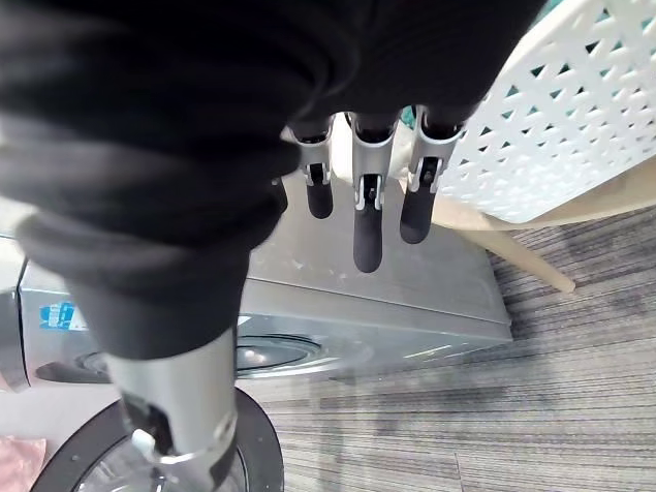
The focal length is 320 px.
For pixel (x=315, y=461) and pixel (x=131, y=425), whose distance to the camera is larger?
Answer: Pixel (x=315, y=461)
what is distance between pixel (x=131, y=425) and pixel (x=272, y=132)
Report lengths in centimetres.
Answer: Approx. 7 centimetres
Do you think pixel (x=613, y=367) or pixel (x=272, y=132) is closer to the camera?
Answer: Pixel (x=272, y=132)
Let me know the depth of pixel (x=364, y=190). Report lengths in centimetres.
Answer: Approx. 14 centimetres
Looking at this photo, what's the depth of pixel (x=405, y=467)? Report lengths in centimetres.
Answer: Approx. 69 centimetres
What's the camera's distance to pixel (x=386, y=299)? Report lengths in centimetres.
Answer: Approx. 38 centimetres
